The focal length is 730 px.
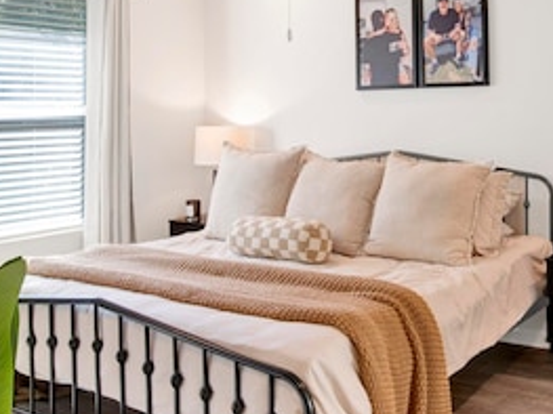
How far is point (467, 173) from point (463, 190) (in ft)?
0.37

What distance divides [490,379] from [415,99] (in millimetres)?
1732

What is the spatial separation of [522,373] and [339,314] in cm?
164

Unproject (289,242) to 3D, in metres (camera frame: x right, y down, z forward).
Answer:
(0.08, 0.17, 3.67)

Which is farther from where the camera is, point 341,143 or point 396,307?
point 341,143

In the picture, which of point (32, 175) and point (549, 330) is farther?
point (32, 175)

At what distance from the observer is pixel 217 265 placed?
344 centimetres

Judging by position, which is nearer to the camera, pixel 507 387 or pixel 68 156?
pixel 507 387

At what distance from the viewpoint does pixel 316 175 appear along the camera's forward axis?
4089 mm

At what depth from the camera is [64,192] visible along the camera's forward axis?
16.3 feet

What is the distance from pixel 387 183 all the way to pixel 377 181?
0.42 feet

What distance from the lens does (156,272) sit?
11.3 ft

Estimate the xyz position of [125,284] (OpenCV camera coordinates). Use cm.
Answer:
(-59, 30, 323)

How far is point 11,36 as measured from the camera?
4615 mm

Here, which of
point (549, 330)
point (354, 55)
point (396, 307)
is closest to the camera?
point (396, 307)

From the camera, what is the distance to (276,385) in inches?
95.5

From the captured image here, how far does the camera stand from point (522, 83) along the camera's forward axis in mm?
3963

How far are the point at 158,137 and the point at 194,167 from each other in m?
0.39

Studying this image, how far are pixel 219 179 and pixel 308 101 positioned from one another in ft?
3.02

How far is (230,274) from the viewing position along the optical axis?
3.35m

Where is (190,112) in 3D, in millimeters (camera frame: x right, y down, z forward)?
(-613, -709, 5555)

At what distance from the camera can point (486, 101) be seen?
4126 millimetres

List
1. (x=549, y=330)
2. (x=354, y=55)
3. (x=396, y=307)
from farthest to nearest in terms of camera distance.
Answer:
(x=354, y=55)
(x=549, y=330)
(x=396, y=307)
